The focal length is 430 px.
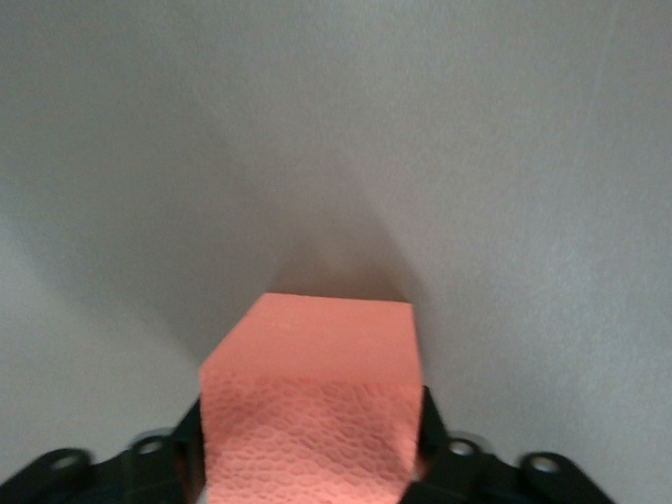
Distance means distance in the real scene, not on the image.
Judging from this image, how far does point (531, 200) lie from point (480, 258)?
0.027 metres

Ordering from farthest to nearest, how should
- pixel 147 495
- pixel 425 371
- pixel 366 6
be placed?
pixel 425 371
pixel 366 6
pixel 147 495

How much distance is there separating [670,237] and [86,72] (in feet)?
0.729

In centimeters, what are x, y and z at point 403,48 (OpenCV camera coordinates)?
(2.3, -6.9, 14.6)

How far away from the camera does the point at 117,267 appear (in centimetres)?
17.9

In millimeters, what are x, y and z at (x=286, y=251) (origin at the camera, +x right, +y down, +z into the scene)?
(-19, 0, 168)

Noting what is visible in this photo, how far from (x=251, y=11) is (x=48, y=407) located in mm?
196

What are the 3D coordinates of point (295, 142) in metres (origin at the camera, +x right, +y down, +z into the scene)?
(-0.015, -0.040, 0.158)

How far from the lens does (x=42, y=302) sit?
187 mm

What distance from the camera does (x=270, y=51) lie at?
151 millimetres

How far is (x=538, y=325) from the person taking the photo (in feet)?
0.533

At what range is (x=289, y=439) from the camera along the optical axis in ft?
0.364

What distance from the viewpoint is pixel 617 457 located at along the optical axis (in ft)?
0.560

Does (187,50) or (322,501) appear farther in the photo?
(187,50)

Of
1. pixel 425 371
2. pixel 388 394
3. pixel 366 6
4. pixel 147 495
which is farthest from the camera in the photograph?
pixel 425 371

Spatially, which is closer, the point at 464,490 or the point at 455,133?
the point at 464,490

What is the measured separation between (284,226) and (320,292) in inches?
1.17

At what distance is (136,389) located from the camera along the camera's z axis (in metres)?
0.192

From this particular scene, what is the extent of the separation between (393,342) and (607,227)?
91mm

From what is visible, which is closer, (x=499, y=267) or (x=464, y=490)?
(x=464, y=490)

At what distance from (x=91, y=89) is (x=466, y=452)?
178 mm

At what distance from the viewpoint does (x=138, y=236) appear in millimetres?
174

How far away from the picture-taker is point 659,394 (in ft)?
0.533
